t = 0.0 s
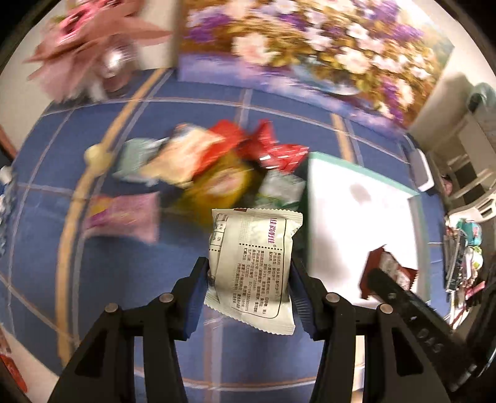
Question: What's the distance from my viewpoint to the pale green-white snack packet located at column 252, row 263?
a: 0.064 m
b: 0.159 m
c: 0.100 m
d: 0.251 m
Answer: c

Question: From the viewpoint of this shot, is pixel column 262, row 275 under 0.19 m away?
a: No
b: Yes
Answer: b

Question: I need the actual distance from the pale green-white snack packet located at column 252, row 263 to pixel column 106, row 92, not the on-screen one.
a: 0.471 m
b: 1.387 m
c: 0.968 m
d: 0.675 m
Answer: a

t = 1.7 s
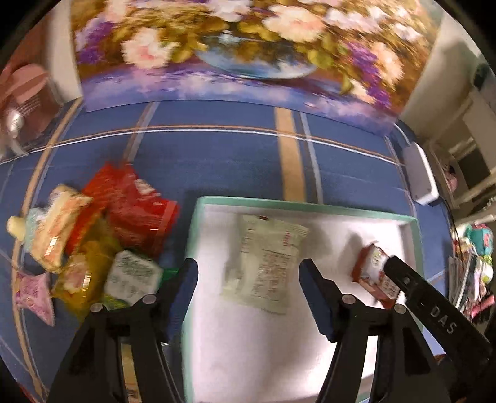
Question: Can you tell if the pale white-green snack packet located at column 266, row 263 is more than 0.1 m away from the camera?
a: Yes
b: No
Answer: a

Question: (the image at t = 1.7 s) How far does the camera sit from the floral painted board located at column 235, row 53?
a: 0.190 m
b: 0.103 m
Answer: a

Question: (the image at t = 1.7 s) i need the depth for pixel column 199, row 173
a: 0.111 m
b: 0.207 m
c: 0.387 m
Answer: b

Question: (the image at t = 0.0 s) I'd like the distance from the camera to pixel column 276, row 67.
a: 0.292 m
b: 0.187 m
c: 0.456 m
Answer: a

